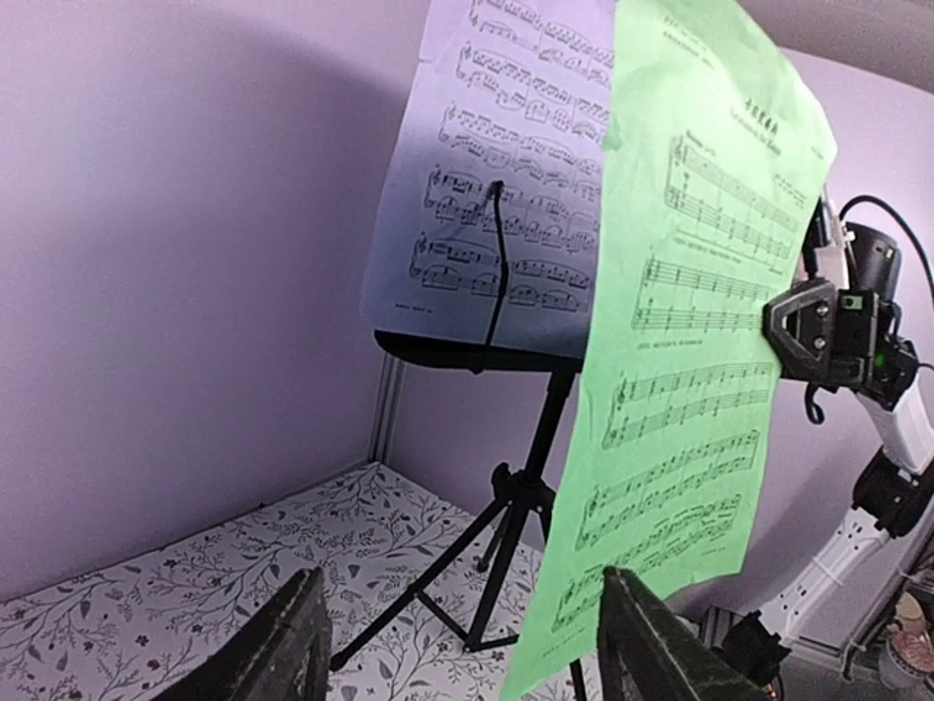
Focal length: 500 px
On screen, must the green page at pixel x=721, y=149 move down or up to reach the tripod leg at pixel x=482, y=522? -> down
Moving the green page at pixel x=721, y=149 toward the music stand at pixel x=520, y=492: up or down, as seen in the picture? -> down
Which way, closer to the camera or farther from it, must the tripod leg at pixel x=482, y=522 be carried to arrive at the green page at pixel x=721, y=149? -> closer
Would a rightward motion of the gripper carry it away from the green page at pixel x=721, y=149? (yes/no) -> no
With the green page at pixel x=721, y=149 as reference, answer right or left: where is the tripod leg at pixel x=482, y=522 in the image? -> left
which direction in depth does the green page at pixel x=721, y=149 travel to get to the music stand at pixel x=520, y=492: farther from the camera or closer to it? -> farther
